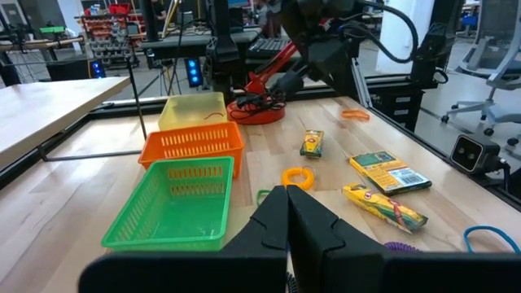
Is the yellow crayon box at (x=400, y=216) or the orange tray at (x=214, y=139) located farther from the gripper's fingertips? orange tray
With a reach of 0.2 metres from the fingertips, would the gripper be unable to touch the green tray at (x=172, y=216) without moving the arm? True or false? true
